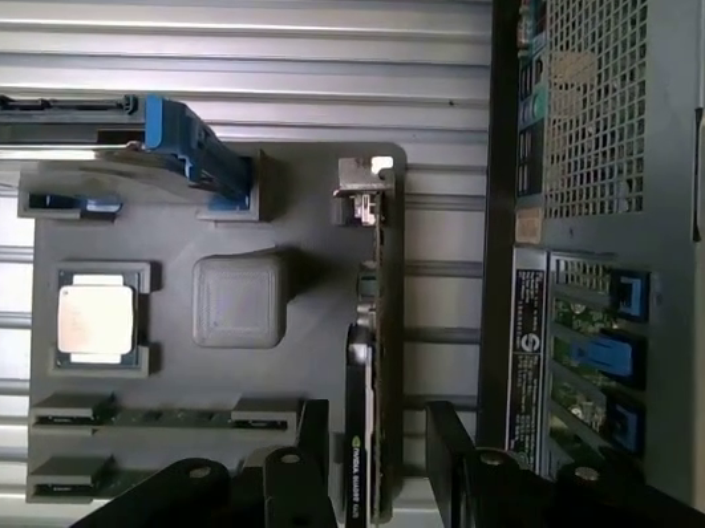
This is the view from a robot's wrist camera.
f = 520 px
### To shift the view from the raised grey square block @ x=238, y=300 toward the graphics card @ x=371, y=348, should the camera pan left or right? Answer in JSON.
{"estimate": "right"}

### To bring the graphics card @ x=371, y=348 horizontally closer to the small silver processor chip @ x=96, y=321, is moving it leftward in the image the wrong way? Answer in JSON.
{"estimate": "no"}

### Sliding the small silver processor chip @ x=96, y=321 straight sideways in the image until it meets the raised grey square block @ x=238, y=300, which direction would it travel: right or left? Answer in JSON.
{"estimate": "right"}

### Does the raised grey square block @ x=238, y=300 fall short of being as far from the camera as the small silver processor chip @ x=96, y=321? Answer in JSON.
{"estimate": "yes"}

